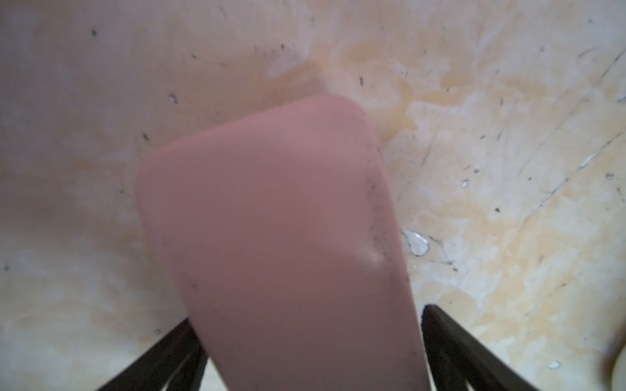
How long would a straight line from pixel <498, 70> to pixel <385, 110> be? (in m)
0.048 meters
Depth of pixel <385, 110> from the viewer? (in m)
0.085 meters
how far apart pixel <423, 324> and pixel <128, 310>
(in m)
0.124 meters
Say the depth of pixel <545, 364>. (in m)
0.129 meters
